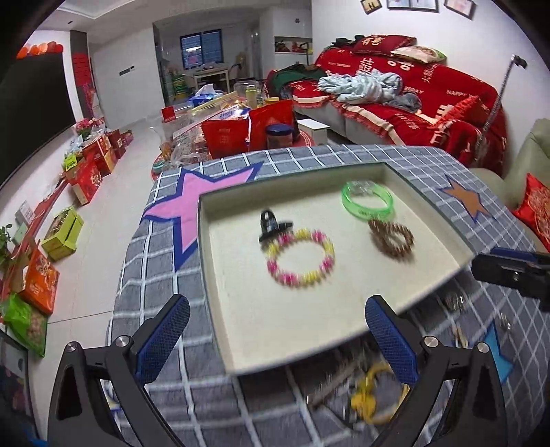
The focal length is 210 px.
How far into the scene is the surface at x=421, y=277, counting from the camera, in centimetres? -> Approximately 19.1cm.
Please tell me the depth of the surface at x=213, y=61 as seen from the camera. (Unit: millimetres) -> Approximately 4011mm.
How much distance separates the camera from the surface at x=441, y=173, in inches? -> Approximately 14.1in.
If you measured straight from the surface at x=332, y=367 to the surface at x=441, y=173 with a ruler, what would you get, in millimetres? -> Approximately 460mm.
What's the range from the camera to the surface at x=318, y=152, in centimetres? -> Approximately 39.2cm.
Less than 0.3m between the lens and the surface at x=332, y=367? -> Yes.
